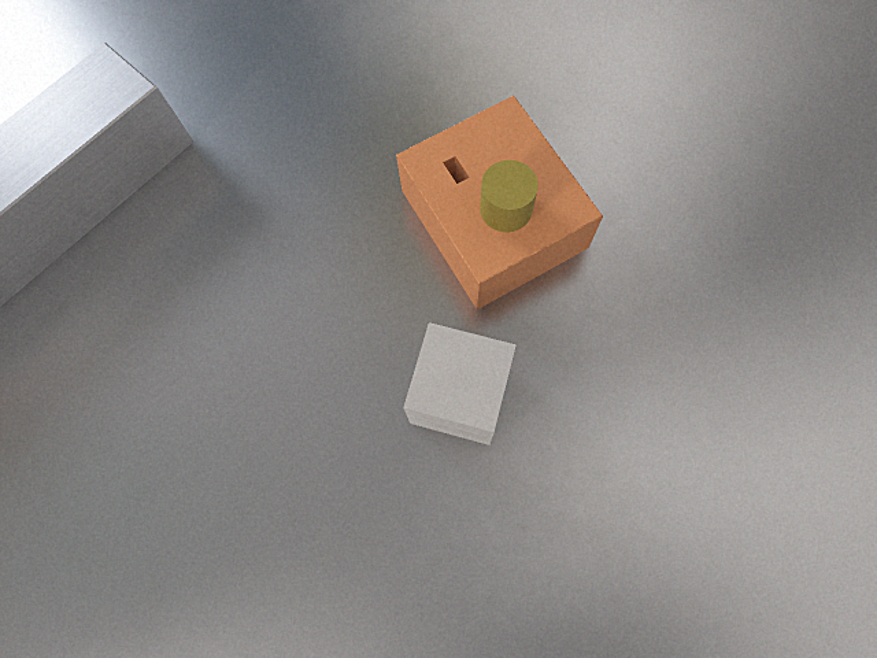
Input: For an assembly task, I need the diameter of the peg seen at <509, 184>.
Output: 2.2cm
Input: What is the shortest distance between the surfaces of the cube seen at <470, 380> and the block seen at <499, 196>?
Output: 2.2cm
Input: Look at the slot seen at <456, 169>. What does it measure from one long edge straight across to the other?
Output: 0.6cm
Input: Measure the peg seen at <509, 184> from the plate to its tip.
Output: 1.9cm
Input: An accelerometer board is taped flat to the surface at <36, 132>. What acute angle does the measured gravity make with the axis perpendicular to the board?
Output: 0 degrees
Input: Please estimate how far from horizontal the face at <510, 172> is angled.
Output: 0 degrees
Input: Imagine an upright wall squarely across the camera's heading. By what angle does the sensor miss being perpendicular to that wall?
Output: 18 degrees
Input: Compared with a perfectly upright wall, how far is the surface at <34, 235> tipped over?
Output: 0 degrees
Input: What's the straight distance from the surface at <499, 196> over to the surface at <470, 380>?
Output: 7.1cm
